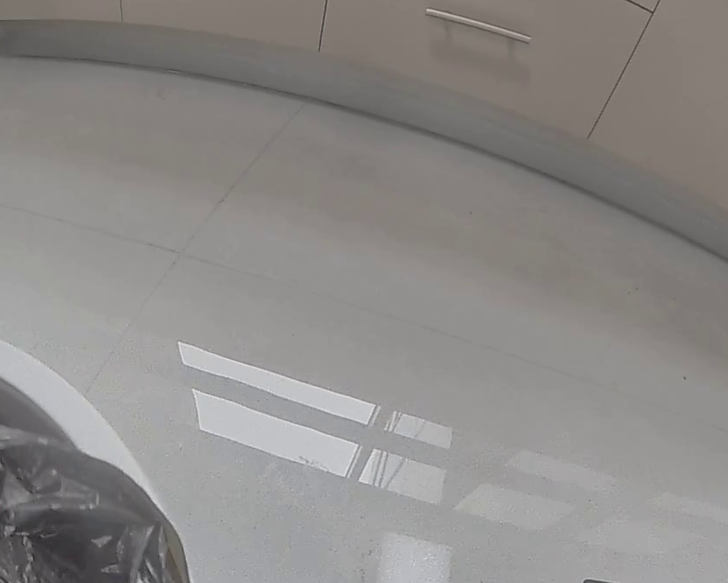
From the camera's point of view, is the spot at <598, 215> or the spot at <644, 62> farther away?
spot at <598, 215>
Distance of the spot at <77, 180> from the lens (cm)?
56.1
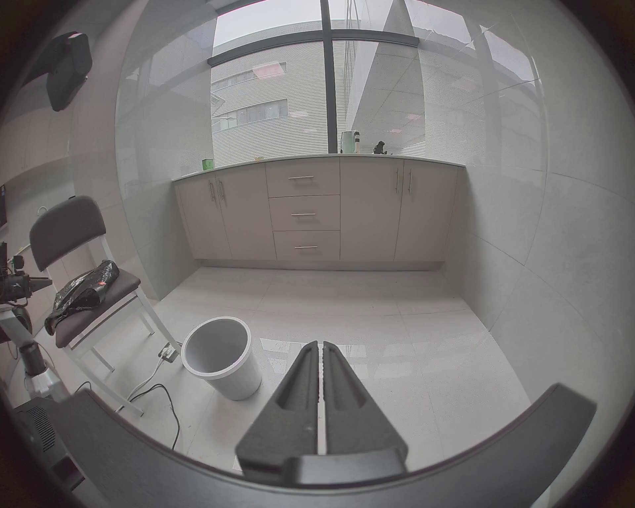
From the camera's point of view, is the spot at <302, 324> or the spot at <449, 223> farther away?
spot at <449, 223>
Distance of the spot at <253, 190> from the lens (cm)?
101.2
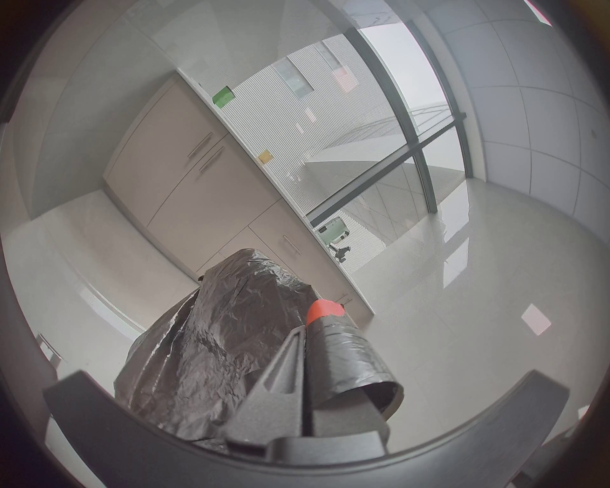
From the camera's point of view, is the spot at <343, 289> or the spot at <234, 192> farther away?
spot at <343, 289>
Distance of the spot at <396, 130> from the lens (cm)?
116.0
